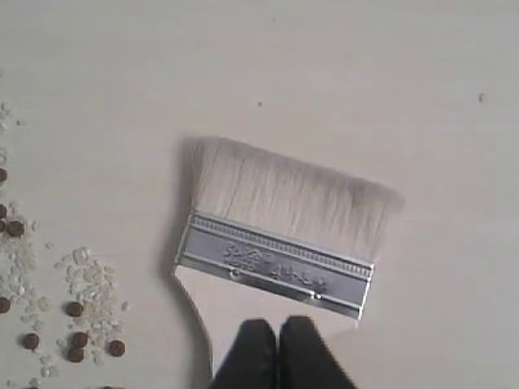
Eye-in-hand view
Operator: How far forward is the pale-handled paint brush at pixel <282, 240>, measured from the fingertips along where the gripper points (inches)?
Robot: Roughly 7.1 inches
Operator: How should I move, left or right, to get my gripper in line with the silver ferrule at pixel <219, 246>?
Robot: Left
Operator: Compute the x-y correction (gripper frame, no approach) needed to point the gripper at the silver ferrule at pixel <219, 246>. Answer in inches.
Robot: Left 0.9 inches and down 2.4 inches
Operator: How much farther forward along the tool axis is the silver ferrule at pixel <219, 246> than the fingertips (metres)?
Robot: Roughly 0.180 metres
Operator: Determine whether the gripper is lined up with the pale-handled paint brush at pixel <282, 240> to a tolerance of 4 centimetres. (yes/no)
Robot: No
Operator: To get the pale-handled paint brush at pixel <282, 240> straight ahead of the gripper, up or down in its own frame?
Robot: Down
